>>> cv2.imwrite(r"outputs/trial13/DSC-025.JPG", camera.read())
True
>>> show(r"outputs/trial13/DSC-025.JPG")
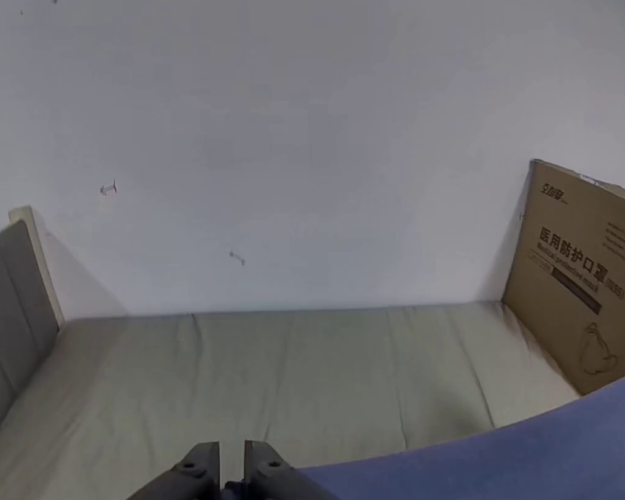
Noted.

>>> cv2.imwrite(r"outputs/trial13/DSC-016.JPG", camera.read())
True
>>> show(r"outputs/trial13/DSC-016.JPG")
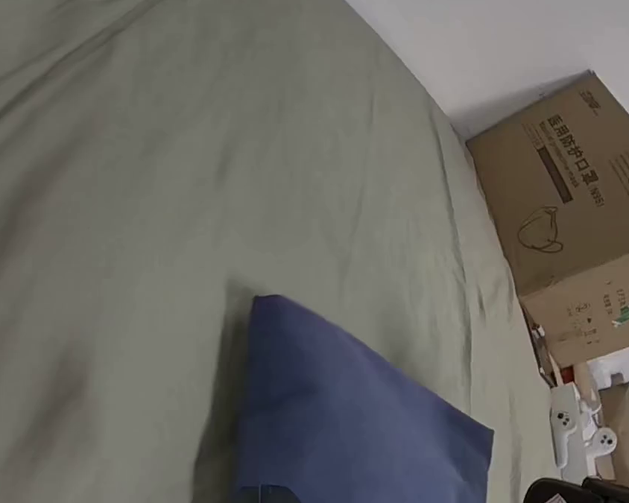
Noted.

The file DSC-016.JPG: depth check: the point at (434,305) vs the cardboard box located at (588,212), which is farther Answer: the cardboard box located at (588,212)
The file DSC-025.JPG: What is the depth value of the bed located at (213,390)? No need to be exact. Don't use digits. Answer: sixty-eight centimetres
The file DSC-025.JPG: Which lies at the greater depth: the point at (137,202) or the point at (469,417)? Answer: the point at (137,202)
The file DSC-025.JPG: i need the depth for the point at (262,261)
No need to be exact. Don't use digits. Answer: ninety-five centimetres
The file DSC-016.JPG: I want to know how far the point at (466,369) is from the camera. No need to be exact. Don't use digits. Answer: forty-six centimetres
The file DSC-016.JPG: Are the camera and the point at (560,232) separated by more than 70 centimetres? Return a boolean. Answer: true
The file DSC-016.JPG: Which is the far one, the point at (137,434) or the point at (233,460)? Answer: the point at (233,460)
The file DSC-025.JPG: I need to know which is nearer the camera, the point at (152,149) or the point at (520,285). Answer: the point at (152,149)
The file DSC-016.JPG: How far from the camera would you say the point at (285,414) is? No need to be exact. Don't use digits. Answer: eighteen centimetres
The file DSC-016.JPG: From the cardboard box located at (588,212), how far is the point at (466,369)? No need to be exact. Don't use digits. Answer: seventy-one centimetres
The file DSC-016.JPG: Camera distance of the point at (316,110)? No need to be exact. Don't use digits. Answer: forty-three centimetres
